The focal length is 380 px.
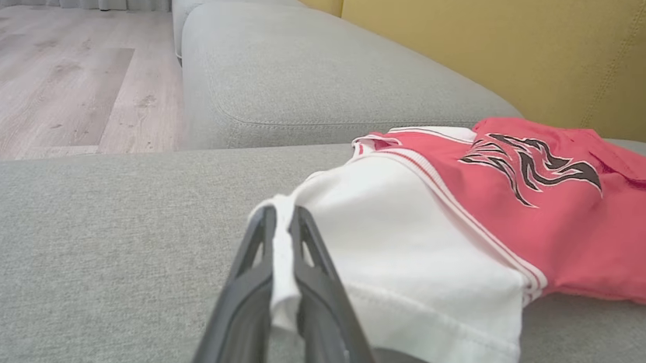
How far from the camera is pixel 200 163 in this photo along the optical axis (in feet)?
1.02

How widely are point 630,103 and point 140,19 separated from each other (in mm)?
2932

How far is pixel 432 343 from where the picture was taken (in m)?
0.13

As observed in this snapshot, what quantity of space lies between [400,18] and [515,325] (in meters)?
1.14

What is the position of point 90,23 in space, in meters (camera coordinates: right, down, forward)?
(-1.564, -1.071, 2.399)

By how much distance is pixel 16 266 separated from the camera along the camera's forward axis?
180mm

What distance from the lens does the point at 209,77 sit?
0.66 m

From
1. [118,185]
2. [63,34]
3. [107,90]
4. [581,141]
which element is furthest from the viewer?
[63,34]

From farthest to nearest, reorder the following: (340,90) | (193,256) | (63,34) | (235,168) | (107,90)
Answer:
(63,34) → (107,90) → (340,90) → (235,168) → (193,256)

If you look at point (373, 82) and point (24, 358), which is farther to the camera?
point (373, 82)

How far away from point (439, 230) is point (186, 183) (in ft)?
0.63

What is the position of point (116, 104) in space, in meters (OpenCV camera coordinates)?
(-0.748, -0.282, 1.310)

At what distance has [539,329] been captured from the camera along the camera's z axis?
0.20 metres

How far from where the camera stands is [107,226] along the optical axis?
21.8 centimetres

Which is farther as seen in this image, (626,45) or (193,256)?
(626,45)

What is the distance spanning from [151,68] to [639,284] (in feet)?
6.16

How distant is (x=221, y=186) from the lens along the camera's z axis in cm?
27.5

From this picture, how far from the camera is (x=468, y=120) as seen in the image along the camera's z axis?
637 millimetres

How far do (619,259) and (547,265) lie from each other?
0.07m

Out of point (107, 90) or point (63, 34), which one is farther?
point (63, 34)

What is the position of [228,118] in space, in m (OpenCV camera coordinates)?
(-0.135, -0.090, 0.533)

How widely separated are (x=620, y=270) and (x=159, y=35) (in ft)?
8.51

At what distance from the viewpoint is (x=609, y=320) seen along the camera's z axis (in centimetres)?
21.2
